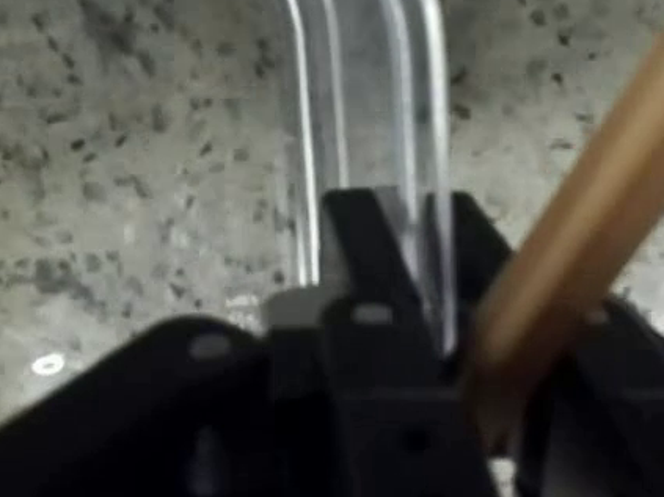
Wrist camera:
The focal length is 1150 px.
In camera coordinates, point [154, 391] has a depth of 0.113 meters.
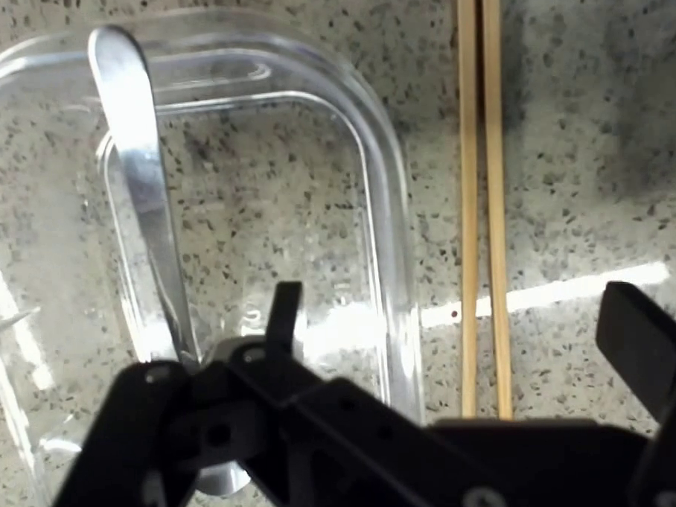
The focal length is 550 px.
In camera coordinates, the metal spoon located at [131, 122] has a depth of 0.138 meters.
